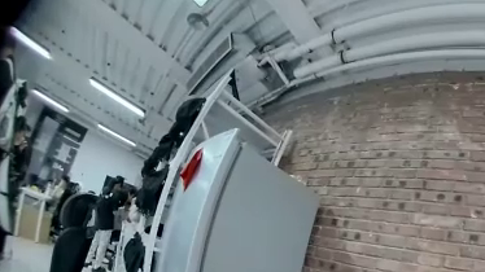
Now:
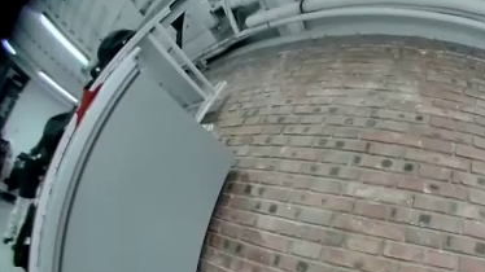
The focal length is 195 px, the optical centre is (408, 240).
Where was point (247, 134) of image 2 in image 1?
[323, 176]
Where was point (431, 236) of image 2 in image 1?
[479, 250]
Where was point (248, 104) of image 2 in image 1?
[317, 149]
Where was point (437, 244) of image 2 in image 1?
[484, 256]
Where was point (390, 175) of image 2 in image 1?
[445, 206]
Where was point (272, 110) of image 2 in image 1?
[341, 156]
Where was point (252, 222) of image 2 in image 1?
[341, 246]
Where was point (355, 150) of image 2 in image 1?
[416, 188]
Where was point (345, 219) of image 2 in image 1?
[414, 242]
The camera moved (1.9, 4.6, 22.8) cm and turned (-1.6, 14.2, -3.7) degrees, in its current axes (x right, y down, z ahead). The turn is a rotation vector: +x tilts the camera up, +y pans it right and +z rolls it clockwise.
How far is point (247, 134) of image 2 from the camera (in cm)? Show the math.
Same point in image 1: (323, 176)
Lens distortion: too large to triangulate
Estimated depth: about 68.6 cm
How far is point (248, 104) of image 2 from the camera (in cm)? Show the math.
Same point in image 1: (317, 149)
Lens distortion: too large to triangulate
Estimated depth: about 72.8 cm
